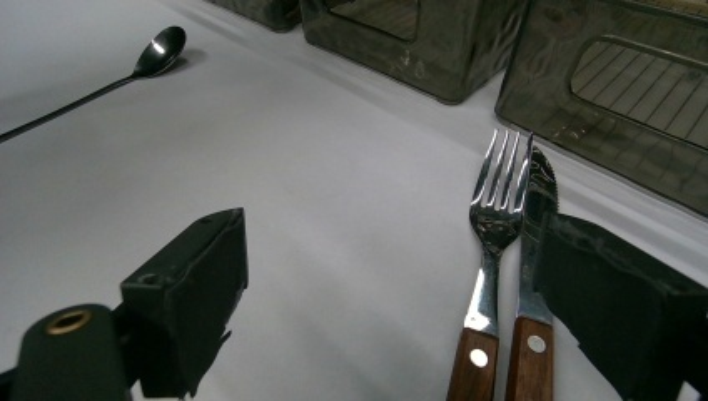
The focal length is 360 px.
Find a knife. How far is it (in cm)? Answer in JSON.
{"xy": [530, 380], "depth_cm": 11.9}
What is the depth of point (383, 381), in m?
0.128
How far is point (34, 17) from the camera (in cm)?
36.3
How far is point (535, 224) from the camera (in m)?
0.165
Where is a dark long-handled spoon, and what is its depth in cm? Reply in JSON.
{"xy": [161, 54], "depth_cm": 27.2}
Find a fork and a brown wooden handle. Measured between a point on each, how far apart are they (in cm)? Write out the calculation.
Fork: pixel (495, 214), depth ~ 17.1 cm
Brown wooden handle: pixel (470, 381), depth ~ 12.0 cm
Offset across the image ~ 6.0 cm
Depth offset = 17.1 - 12.0 = 5.1 cm
Straight-line distance = sqrt(offset across the image**2 + depth offset**2) = sqrt(6.0**2 + 5.1**2) = 7.9 cm
